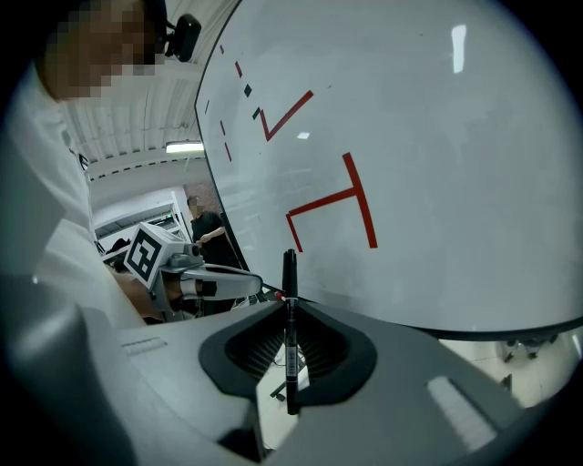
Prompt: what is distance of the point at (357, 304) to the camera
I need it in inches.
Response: ~8.4 inches

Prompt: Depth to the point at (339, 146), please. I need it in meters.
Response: ~0.147 meters

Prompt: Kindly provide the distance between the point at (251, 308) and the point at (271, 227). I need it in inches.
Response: ~9.3 inches

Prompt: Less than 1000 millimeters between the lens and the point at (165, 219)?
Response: no

